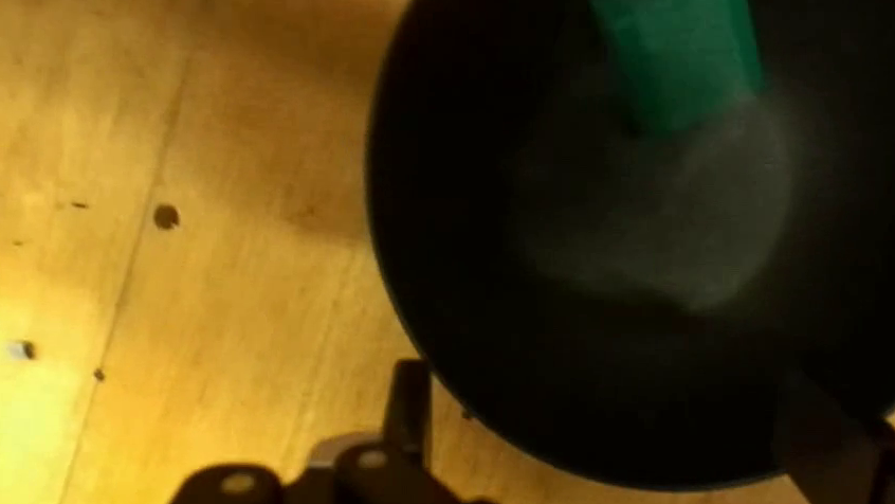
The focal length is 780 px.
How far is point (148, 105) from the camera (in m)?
0.304
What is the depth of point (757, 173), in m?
0.275
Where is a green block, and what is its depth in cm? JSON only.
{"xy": [686, 52], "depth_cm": 25.7}
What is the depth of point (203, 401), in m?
0.320
